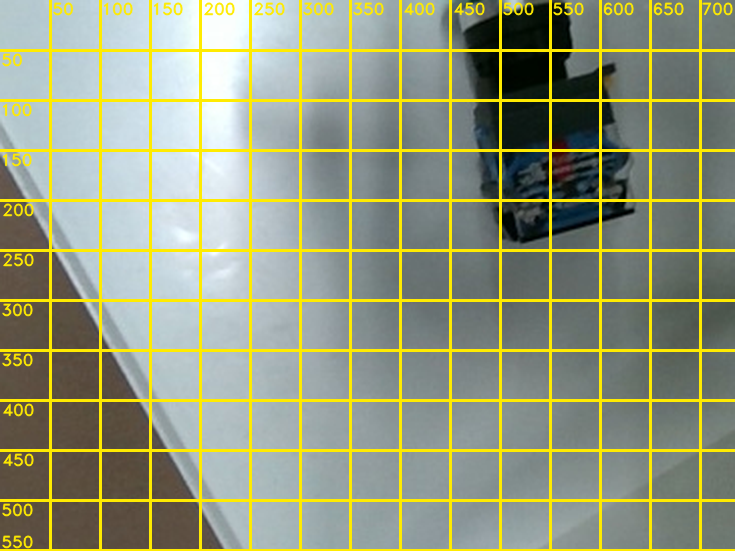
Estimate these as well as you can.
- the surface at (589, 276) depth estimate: 23 centimetres
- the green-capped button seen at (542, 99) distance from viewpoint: 20 centimetres
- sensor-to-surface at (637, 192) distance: 23 centimetres
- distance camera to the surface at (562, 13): 20 centimetres
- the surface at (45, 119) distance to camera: 23 centimetres
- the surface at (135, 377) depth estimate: 23 centimetres
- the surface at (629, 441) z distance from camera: 23 centimetres
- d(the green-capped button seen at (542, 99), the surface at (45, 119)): 14 centimetres
